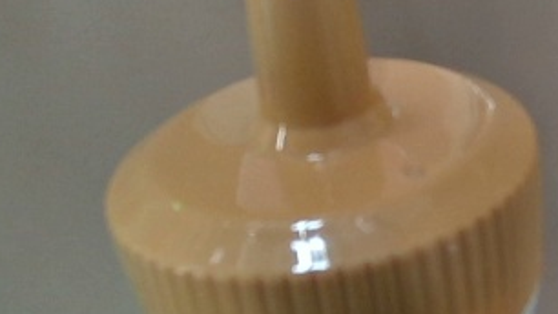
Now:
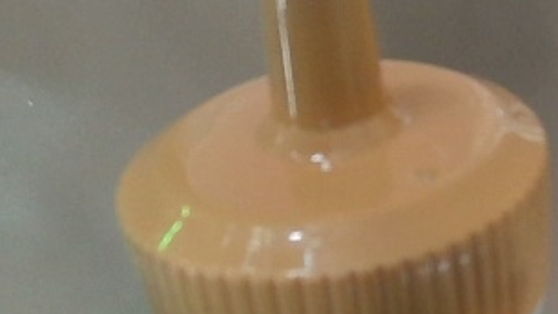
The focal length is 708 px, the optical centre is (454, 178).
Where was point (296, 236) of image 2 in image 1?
moved
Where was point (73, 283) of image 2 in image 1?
out of view
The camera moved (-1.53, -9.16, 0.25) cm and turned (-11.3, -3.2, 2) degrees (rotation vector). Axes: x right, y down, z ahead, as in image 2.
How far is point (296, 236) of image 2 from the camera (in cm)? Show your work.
In image 1: it moved, so can't triangulate
Depth ≈ 7.0 cm
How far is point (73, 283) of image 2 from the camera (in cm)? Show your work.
In image 1: out of view, so can't triangulate
Depth ≈ 48.4 cm
